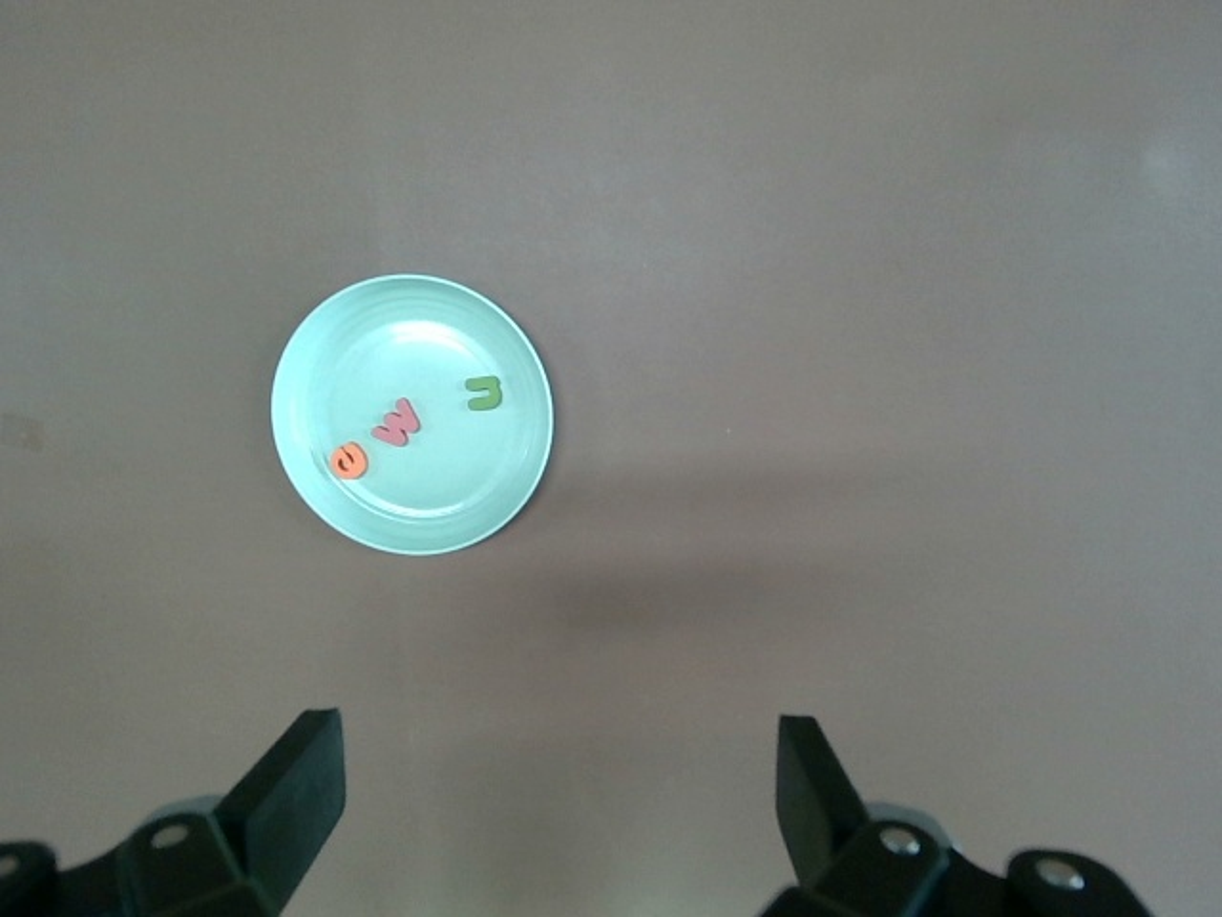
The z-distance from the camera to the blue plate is 54 cm.
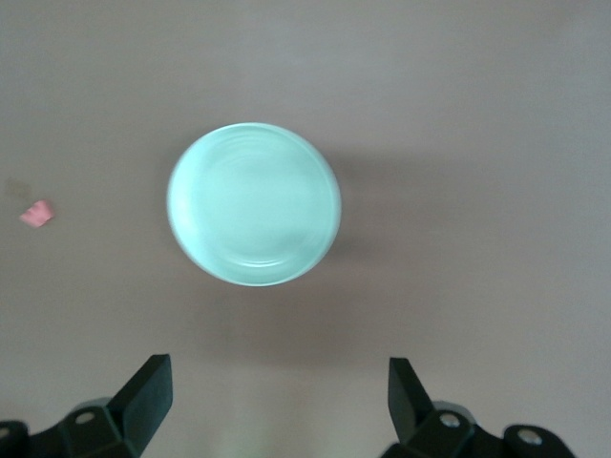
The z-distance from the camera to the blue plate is 45 cm.
